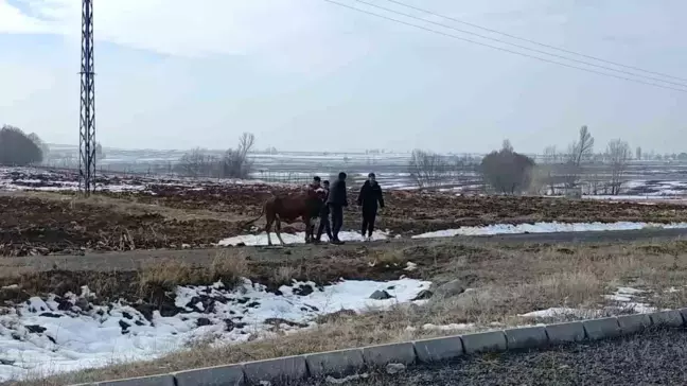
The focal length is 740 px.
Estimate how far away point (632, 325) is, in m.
8.641
